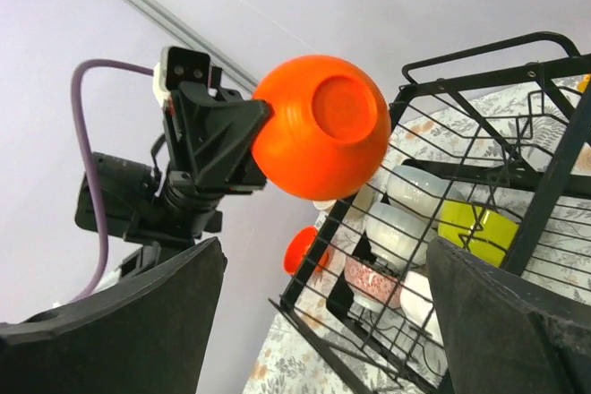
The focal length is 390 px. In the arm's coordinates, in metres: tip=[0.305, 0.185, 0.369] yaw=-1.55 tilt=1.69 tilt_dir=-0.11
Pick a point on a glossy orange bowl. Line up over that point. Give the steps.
Glossy orange bowl: at (321, 143)
Going straight down, the gripper lands: below the picture
Error right in the picture ~ -0.021 m
Error up in the picture ~ 0.110 m
Picture right, in the arm's axes = (cos(yaw), sin(yaw)) = (cos(-1.55), sin(-1.55)) = (0.021, -1.000)
Picture up, in the arm's axes = (-sin(yaw), cos(yaw)) = (1.000, 0.021)
Move = error right * picture right + error up * picture up = -0.021 * (0.021, -1.000) + 0.110 * (1.000, 0.021) = (0.110, 0.023) m
New position = tip + move = (0.305, 0.185) + (0.110, 0.023) = (0.415, 0.208) m
Length of the move = sqrt(0.110**2 + 0.023**2) = 0.112 m
Lined up already (within 0.02 m)? 0.112 >= 0.02, so no
